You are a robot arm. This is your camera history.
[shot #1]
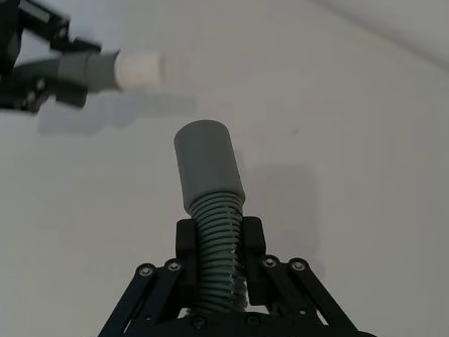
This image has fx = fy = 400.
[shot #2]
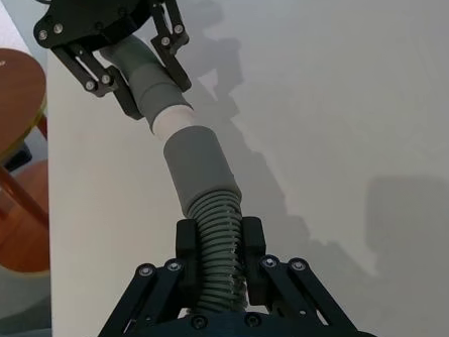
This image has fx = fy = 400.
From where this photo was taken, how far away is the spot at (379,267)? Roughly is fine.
0.24 m.
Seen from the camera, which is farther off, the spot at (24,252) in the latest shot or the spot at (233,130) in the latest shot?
The spot at (24,252) in the latest shot.
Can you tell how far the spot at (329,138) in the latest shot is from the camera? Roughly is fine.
0.29 m.
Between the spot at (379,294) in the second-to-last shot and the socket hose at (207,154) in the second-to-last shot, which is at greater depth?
The spot at (379,294) in the second-to-last shot.
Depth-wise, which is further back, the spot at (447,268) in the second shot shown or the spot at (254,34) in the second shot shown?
The spot at (254,34) in the second shot shown.
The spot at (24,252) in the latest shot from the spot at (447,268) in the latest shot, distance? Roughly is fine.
1.19 m.
